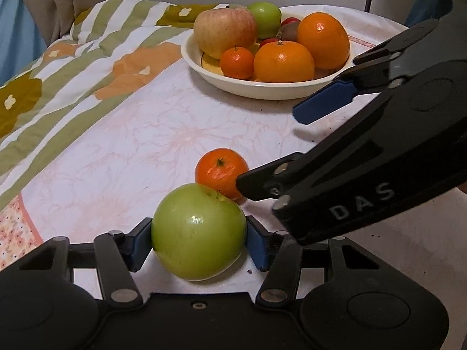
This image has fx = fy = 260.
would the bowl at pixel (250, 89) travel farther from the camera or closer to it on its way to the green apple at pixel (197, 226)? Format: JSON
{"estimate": "closer"}
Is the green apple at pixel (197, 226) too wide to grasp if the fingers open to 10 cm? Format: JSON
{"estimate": false}
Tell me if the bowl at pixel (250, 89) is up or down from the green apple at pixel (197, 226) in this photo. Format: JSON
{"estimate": "up"}
